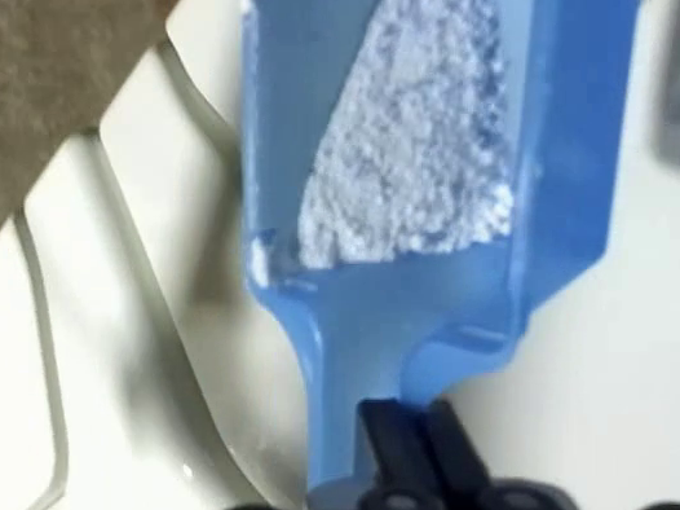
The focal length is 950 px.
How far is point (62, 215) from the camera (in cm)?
43.4
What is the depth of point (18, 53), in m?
1.465
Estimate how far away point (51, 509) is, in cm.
44.7
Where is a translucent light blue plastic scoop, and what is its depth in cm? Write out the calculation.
Pixel: (405, 324)
Edges: (244, 183), (613, 183)
Size in pixels = 613 − 244 = 369 px
Actual size ≈ 6.4 cm
Depth = focal length × actual size / size in pixels = 950 × 6.4 / 369 = 16.5 cm
